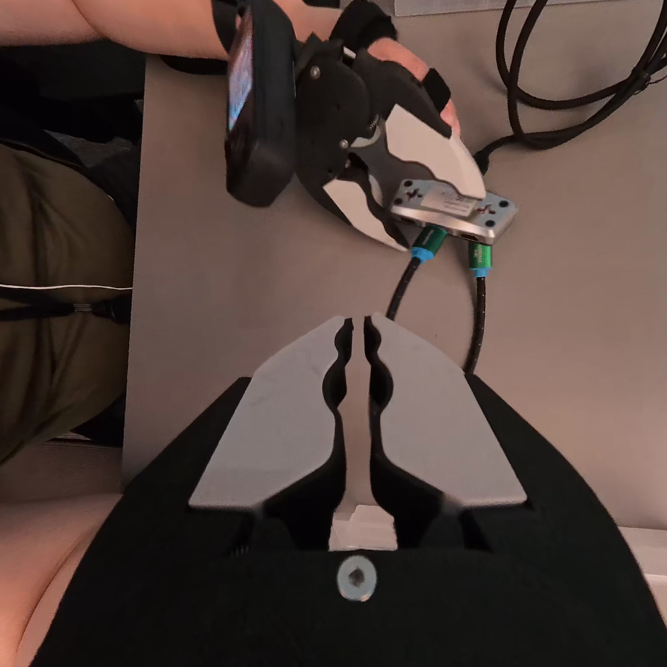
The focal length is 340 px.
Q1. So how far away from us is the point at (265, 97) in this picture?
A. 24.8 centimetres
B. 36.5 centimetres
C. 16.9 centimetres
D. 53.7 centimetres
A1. C

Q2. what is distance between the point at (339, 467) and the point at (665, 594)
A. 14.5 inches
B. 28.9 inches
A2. A

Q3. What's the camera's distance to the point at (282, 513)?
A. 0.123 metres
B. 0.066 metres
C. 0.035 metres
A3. B

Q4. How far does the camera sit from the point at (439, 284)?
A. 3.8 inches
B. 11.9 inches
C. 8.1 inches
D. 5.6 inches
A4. B

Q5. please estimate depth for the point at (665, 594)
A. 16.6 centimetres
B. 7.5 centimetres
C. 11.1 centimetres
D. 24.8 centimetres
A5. D

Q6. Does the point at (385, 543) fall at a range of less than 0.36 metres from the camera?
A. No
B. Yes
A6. B

